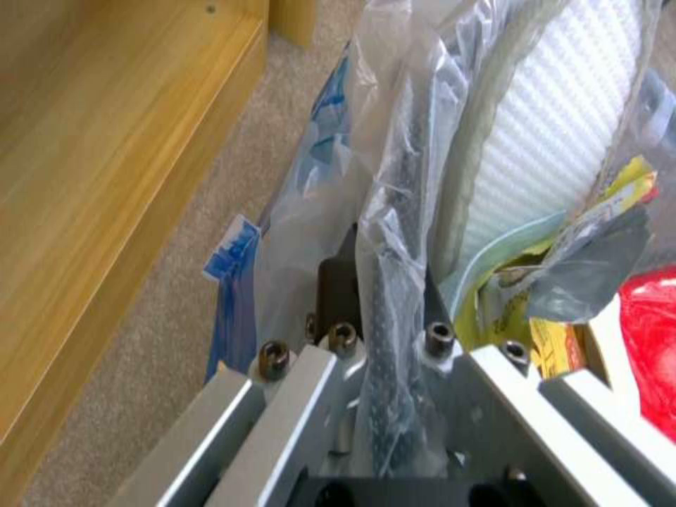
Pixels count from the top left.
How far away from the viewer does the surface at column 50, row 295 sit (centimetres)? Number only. 34.2
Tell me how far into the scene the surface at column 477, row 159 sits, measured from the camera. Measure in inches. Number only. 5.4
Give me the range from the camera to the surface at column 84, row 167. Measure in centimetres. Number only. 38.8
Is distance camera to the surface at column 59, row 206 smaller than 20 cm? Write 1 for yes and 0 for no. 0
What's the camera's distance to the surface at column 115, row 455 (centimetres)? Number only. 38.6
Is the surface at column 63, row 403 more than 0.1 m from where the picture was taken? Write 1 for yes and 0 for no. 1
